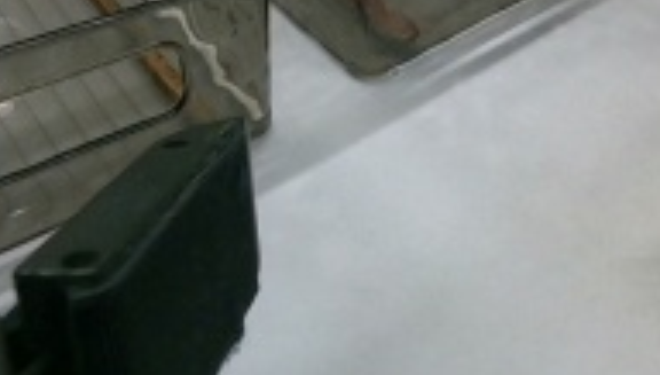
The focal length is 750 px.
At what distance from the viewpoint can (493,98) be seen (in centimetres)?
30.4

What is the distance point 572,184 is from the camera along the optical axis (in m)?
0.28

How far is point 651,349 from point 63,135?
0.22 metres

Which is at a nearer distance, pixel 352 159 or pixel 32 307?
pixel 32 307

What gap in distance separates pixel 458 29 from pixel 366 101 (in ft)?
0.19

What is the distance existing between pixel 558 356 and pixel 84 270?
0.636 feet

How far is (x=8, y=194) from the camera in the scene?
238 mm

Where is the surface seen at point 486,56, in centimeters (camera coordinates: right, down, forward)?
(6.9, -5.7, 32.0)

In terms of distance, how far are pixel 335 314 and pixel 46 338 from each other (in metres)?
0.18

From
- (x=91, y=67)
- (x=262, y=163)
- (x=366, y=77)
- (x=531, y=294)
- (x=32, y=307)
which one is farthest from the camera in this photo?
(x=366, y=77)

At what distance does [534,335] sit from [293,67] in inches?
5.79

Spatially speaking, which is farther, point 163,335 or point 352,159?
point 352,159

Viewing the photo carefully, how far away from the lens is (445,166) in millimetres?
282

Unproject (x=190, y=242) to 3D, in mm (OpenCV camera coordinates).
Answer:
(-14, 6, 84)

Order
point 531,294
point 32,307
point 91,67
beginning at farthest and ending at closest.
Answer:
point 531,294, point 91,67, point 32,307

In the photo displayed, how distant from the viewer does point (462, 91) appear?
30.7 centimetres

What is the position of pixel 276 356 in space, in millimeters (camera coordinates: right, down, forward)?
(-14, 50, 236)

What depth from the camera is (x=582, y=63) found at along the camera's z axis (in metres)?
0.32

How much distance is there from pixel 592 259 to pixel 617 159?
0.05 meters

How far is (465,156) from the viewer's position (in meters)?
0.28

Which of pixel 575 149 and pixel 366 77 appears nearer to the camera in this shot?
pixel 575 149

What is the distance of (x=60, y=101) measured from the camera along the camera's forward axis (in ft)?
0.98

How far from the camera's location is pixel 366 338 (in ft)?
0.79
